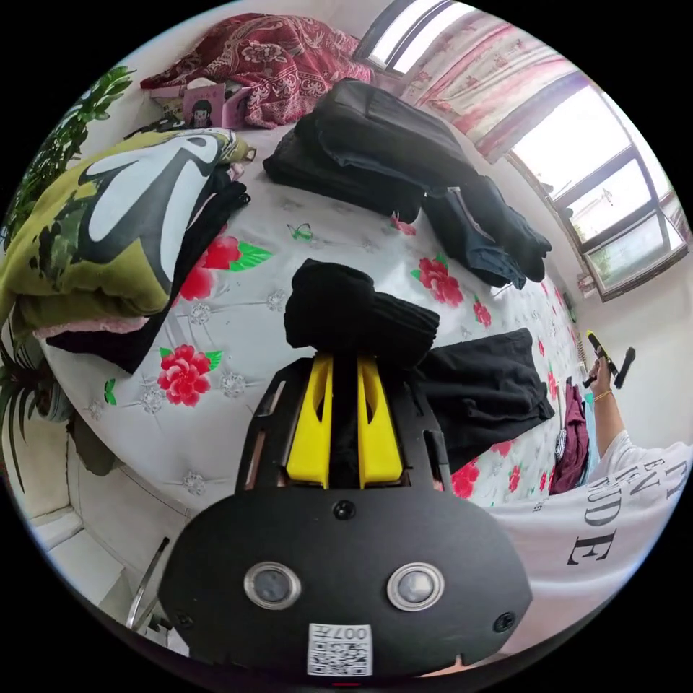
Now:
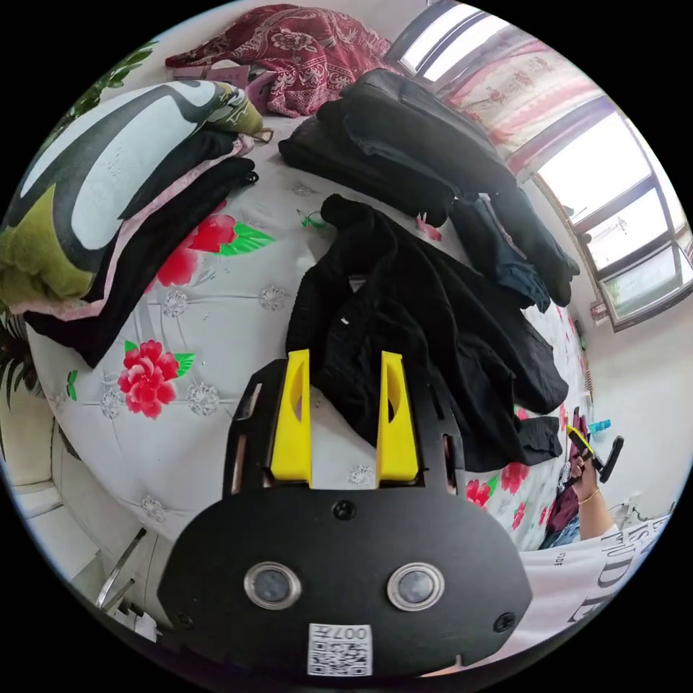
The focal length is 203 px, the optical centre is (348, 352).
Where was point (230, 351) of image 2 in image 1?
[251, 346]
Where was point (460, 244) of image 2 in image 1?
[434, 234]
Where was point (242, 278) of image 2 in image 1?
[252, 288]
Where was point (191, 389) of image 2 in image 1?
[222, 378]
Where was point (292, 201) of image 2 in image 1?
[282, 217]
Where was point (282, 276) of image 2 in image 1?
[283, 284]
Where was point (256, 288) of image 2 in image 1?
[264, 295]
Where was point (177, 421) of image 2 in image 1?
[213, 406]
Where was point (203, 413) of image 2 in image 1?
[233, 396]
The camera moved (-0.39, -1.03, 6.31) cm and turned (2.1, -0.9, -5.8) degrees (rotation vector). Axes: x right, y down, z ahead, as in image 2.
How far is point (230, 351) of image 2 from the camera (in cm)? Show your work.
In image 1: (251, 346)
Lens distortion: too large to triangulate
Depth ≈ 17.6 cm
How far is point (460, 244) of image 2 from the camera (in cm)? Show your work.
In image 1: (434, 234)
Lens distortion: too large to triangulate
Depth ≈ 41.2 cm
